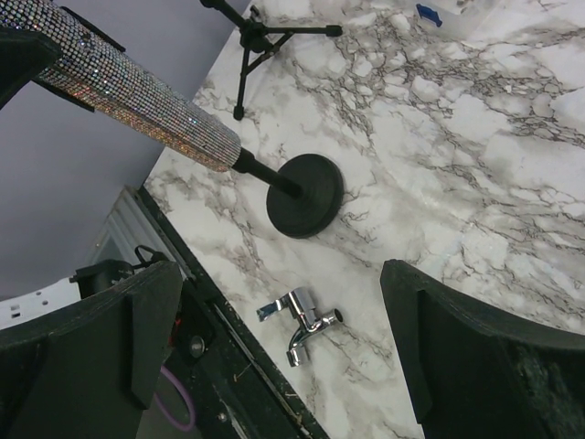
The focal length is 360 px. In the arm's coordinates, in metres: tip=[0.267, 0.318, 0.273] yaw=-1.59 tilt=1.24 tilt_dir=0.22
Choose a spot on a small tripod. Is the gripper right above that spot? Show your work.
Small tripod: pixel (254, 41)
Spot straight below the gripper: (433, 303)
Error right in the picture: about -0.180 m
Error up in the picture: about 0.359 m
Picture right, in the arm's axes = (cos(yaw), sin(yaw)) = (cos(-1.59), sin(-1.59)) = (-0.019, -1.000)
Picture up, in the arm's axes = (-sin(yaw), cos(yaw)) = (1.000, -0.019)
Move = error right * picture right + error up * picture up = -0.180 * (-0.019, -1.000) + 0.359 * (1.000, -0.019) = (0.362, 0.173) m
New position = tip + move = (0.267, 0.318) + (0.362, 0.173) = (0.629, 0.491) m
Distance to move = sqrt(0.362^2 + 0.173^2) = 0.401 m
Lined up (within 0.02 m)? 0.401 >= 0.02, so no
